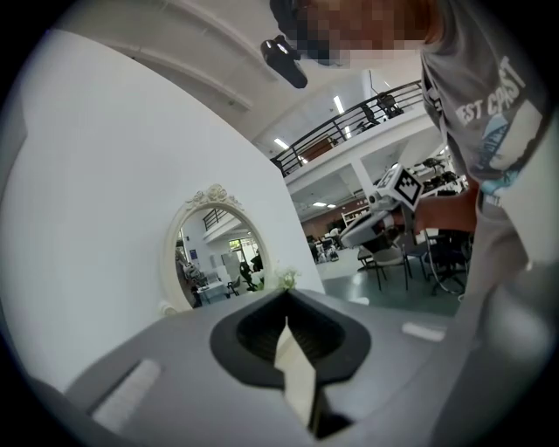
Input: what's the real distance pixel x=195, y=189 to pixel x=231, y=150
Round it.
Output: ~0.5 meters
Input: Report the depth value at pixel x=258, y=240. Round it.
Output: ~0.8 meters
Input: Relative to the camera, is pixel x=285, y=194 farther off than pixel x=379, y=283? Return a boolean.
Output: false
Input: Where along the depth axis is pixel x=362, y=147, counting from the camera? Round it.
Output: ~2.5 meters
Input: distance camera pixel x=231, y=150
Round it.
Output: ~0.9 meters
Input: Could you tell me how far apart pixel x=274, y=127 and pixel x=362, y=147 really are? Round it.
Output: ~2.6 meters
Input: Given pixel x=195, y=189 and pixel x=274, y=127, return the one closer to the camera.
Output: pixel x=195, y=189
